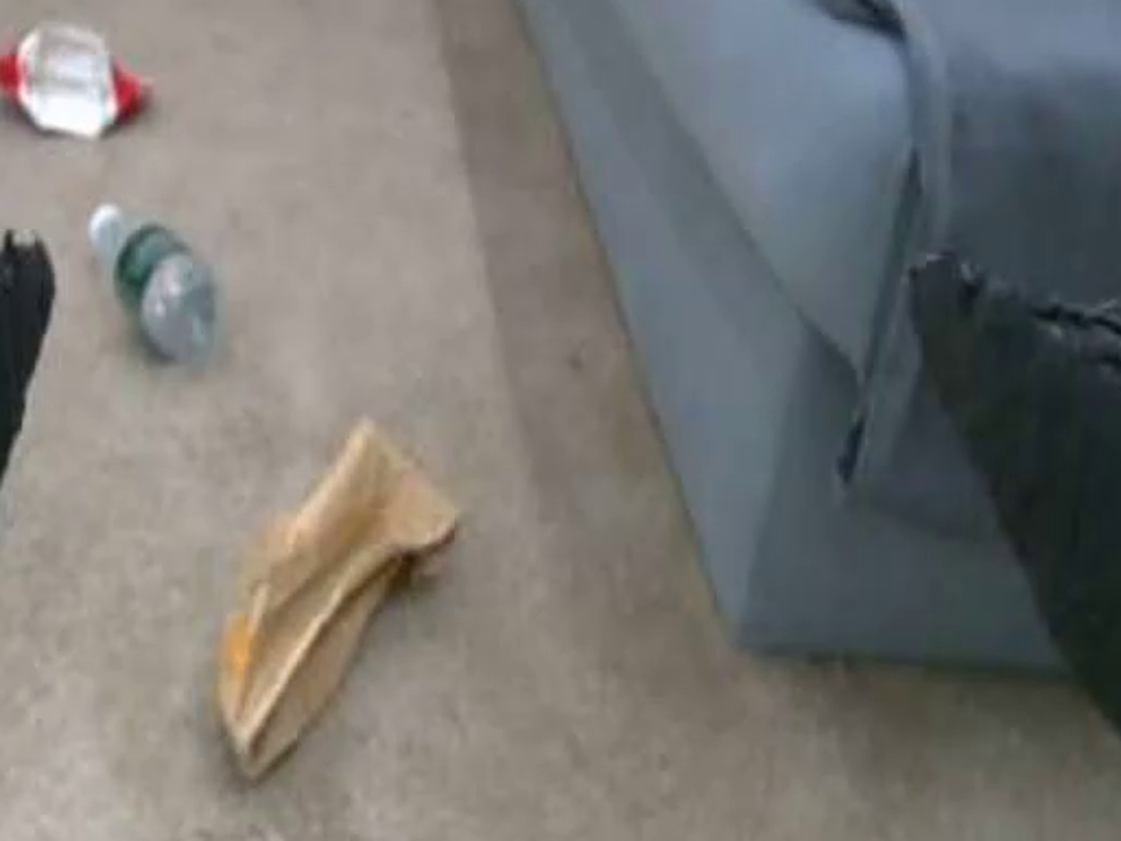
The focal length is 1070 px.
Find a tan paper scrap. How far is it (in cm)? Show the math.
Position in the image: (317, 586)
Opposite edges: (218, 723), (416, 464)
Span in pixels = sqrt((416 - 218)**2 + (723 - 464)**2) = 326 px
Real span ~ 18.0 cm
Depth = focal length * real span / span in pixels = 1070 * 18.0 / 326 = 59.1 cm
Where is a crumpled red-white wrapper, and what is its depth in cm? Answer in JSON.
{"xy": [68, 81], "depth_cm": 110.6}
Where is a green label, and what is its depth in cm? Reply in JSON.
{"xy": [156, 285], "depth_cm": 80.2}
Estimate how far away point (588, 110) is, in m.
1.054
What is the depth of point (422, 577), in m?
0.693
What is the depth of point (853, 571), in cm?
63.4
